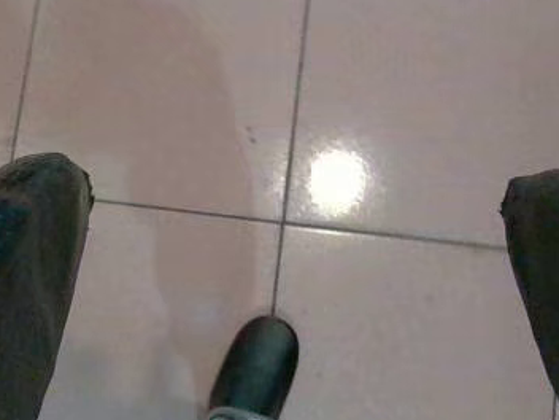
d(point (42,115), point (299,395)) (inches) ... 15.1
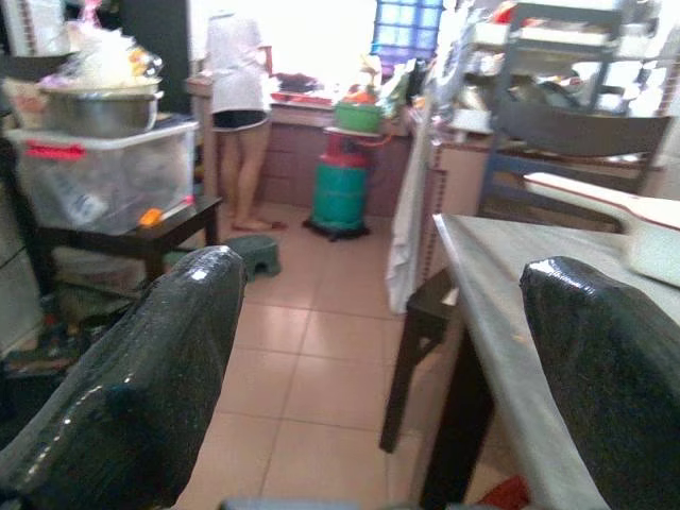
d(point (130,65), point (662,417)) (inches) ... 47.6
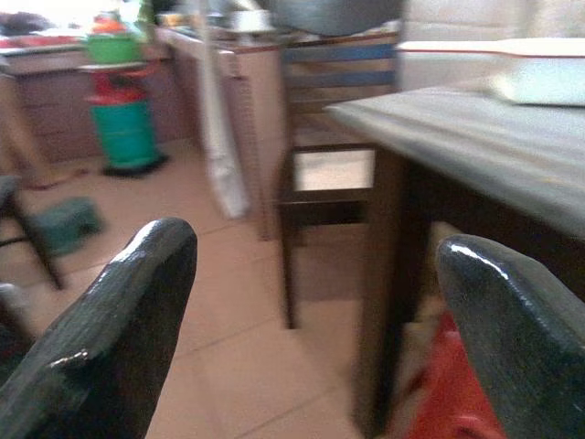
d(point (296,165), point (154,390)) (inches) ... 37.7
